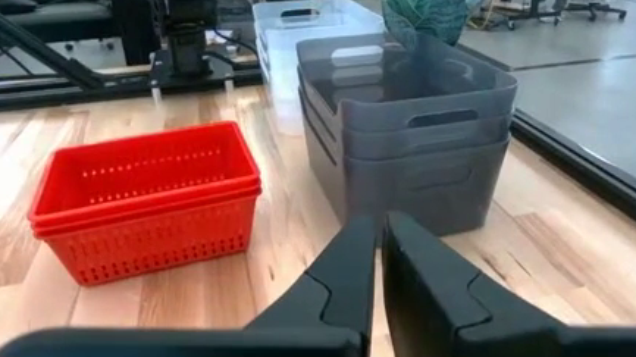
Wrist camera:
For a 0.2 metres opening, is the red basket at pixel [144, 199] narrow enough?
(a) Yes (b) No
a
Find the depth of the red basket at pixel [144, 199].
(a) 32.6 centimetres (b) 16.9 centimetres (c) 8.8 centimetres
a
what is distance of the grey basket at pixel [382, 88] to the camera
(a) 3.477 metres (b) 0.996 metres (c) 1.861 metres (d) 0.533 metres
d
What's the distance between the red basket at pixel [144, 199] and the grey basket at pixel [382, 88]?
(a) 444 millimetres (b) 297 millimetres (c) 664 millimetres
b
